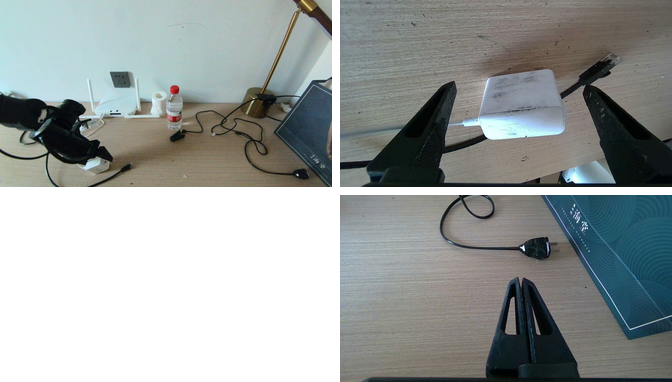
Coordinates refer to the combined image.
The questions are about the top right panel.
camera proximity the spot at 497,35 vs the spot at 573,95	The spot at 497,35.
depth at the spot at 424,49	0.116 meters.
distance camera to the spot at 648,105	0.245 meters.
